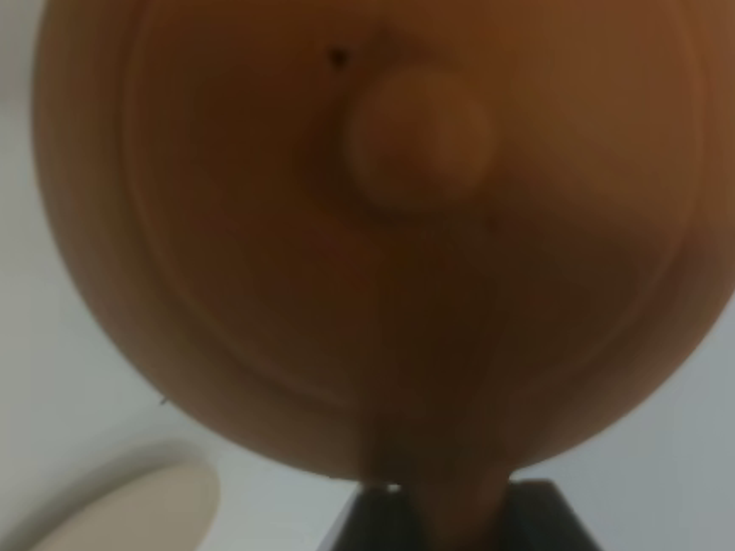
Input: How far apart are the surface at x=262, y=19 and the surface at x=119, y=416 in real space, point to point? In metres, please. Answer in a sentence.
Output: It's about 0.234 m.
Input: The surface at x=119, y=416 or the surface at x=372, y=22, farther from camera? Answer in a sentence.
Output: It's the surface at x=119, y=416.
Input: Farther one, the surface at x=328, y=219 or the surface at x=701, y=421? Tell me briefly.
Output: Looks like the surface at x=701, y=421.
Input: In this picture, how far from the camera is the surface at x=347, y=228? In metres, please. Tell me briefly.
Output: Somewhere near 0.111 m.
